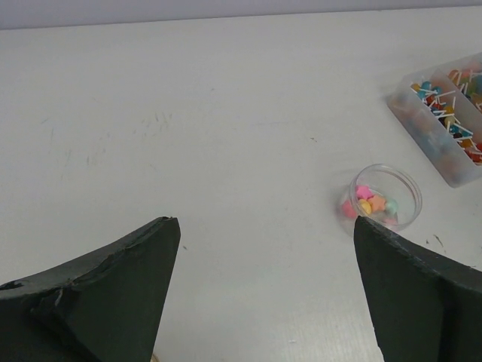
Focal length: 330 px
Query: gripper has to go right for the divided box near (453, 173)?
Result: yep
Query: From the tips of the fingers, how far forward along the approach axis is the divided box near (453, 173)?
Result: 8.4 inches
